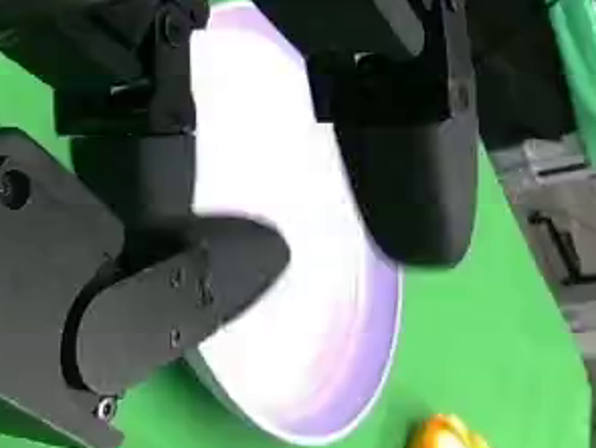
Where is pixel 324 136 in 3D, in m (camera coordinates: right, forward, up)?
(0.015, 0.441, 0.049)

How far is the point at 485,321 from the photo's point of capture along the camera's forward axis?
63.9 cm

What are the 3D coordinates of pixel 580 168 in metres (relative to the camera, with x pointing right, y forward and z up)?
(0.381, 1.050, 0.075)

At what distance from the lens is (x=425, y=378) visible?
1.670ft

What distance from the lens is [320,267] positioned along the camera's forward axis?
1.352ft

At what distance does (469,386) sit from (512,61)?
52.5cm

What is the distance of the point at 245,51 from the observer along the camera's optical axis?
1.265 ft

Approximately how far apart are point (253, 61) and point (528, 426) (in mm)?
440

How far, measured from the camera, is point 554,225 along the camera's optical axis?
330.4 centimetres

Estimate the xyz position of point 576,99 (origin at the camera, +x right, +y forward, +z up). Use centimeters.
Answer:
(35.0, 97.0, 15.6)

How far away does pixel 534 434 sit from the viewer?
68.6 cm

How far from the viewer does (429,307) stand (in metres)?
0.540

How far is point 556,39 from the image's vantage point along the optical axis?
930 millimetres

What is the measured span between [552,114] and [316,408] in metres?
0.746

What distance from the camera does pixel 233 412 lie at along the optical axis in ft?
1.091
